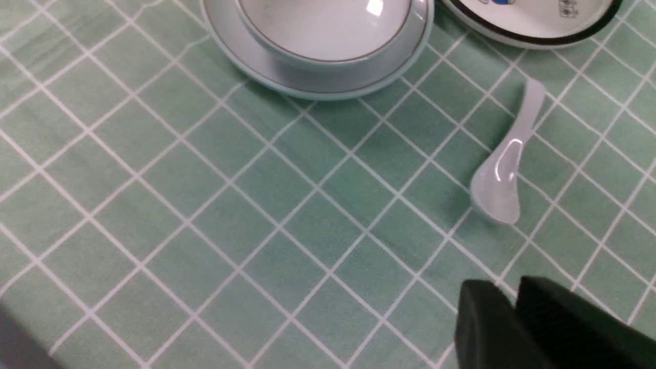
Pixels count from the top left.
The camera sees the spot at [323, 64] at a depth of 0.308 metres.
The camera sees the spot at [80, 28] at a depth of 0.344 metres.
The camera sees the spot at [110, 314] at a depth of 0.290 metres.
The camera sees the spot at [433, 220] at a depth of 0.344 metres.
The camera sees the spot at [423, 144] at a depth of 0.361 metres.
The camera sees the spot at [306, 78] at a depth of 0.339 metres.
